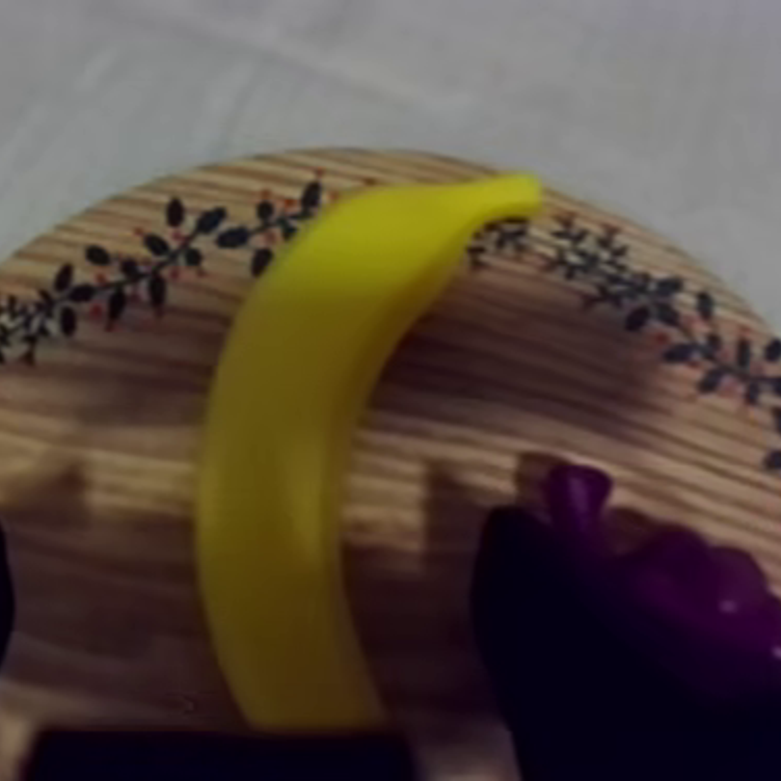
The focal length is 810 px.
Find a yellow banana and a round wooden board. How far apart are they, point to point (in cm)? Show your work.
Yellow banana: at (300, 458), depth ≈ 16.6 cm
Round wooden board: at (73, 397), depth ≈ 19.9 cm
Offset across the image ≈ 5.7 cm
Depth offset = 19.9 − 16.6 = 3.3 cm
Straight-line distance = √(offset across the image² + depth offset²) = √(5.7² + 3.3²) = 6.6 cm
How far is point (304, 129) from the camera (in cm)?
21.2
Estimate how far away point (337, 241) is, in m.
0.17
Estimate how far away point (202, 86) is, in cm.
21.8
